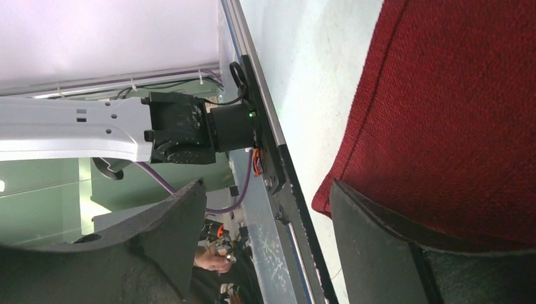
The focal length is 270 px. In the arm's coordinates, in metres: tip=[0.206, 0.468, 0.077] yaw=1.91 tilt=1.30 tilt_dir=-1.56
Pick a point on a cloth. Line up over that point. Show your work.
Cloth: at (436, 158)
Spot straight below the gripper: (341, 168)
Gap right in the image: about 0.051 m
Gap up in the image: about 0.039 m
Image right, in the arm's axes = (cos(yaw), sin(yaw)) = (cos(1.91), sin(1.91)) = (-0.333, 0.943)
Image up, in the arm's axes = (-sin(yaw), cos(yaw)) = (-0.943, -0.333)
Move = gap right * image right + gap up * image up = 0.051 * (-0.333, 0.943) + 0.039 * (-0.943, -0.333) = (-0.054, 0.035) m
Goal = tip + move = (0.206, 0.468) + (-0.054, 0.035) = (0.152, 0.503) m
Distance to move = sqrt((-0.054)^2 + 0.035^2) = 0.064 m
Lined up to begin with (within 0.02 m)? 0.064 >= 0.02, so no
